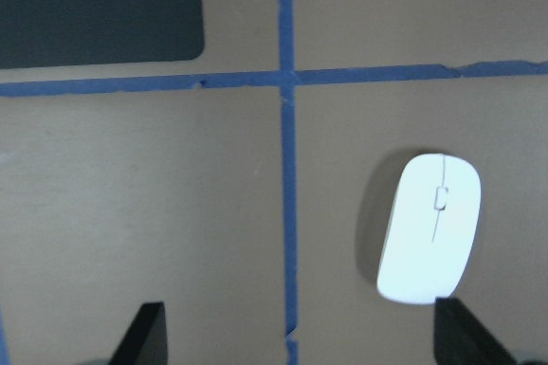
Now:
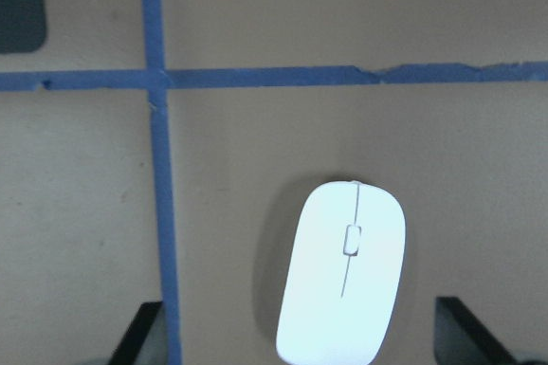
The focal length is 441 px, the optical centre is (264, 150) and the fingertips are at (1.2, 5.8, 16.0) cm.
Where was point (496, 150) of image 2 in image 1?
out of view
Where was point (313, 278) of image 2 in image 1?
[410, 228]
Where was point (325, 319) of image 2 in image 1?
[419, 260]
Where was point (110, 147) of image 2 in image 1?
[249, 131]
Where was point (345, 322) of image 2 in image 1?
[434, 263]
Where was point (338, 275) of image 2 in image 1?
[430, 225]
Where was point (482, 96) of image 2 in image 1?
[539, 85]
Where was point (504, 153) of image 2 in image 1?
out of view
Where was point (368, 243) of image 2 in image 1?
[453, 200]
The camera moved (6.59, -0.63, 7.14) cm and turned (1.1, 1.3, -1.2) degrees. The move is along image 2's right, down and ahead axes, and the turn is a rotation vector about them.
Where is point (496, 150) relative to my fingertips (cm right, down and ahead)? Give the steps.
In image 1: out of view, so can't triangulate
Depth ≈ 23.5 cm
Right of the camera = (x - centre x) * depth / focal length = (496 - 264) * 23.5 / 441 = 12.4 cm
Down from the camera = (y - centre y) * depth / focal length = (150 - 150) * 23.5 / 441 = 0.0 cm
Offset = (right, down, depth) - fingertips = (12.4, 0.0, 23.5) - (1.2, 5.8, 16.0) = (11.2, -5.8, 7.5) cm
Between the fingers? no
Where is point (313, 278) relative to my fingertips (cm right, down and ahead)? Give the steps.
In image 1: (410, 228)
Lens distortion: small
Corrected for the turn = (410, 228) rotated by (-1.1, -1.3, 1.2) degrees = (398, 239)
Parallax in x = 398 - 313 = 85 px
Pixels from centre = 398 - 264 = 134 px
Depth = (focal length * move right - pixels from centre * move ahead) / parallax = (441 * 6.59 - 134 * 7.14) / 85 = (2906.19 - 956.76) / 85 = 1949.43 / 85 = 22.9 cm
Right of the camera = (x - centre x) * depth / focal length = (313 - 264) * 22.9 / 441 = 2.5 cm
Down from the camera = (y - centre y) * depth / focal length = (278 - 150) * 22.9 / 441 = 6.6 cm
Offset = (right, down, depth) - fingertips = (2.5, 6.6, 22.9) - (1.2, 5.8, 16.0) = (1.3, 0.8, 6.9) cm
Between the fingers? no
